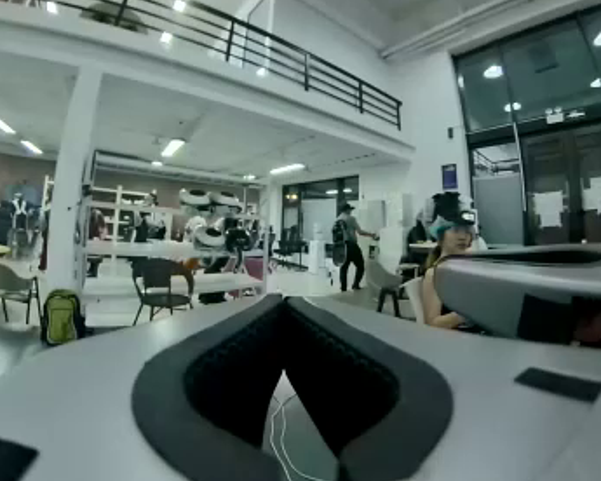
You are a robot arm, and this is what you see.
Q1. In this picture, how far from the camera is the surface at (98, 128)? Give it in m. Round it. Digits only.
A1. 3.1

Q2. In this picture, how far from the camera is the surface at (121, 124)? Give it in m. Round it. Digits only.
A2. 3.1

Q3. In this picture, how far from the camera is the surface at (452, 53)? Give it in m. Round it. Digits only.
A3. 4.1

Q4. In this picture, how far from the camera is the surface at (357, 126)? Give it in m. Round it. Digits only.
A4. 4.0

Q5. In this picture, how far from the camera is the surface at (255, 51)? Give it in m. Round it. Digits only.
A5. 3.0

Q6. In this picture, how far from the camera is the surface at (215, 255)? Give it in m. Round it. Digits only.
A6. 2.9

Q7. Where along the depth axis is the surface at (490, 46), counting from the camera? Give it in m. Round it. Digits only.
A7. 3.7

Q8. Distance between the surface at (452, 53) and the surface at (215, 255) please
Give it in m. Round it. Digits only.
A8. 5.8

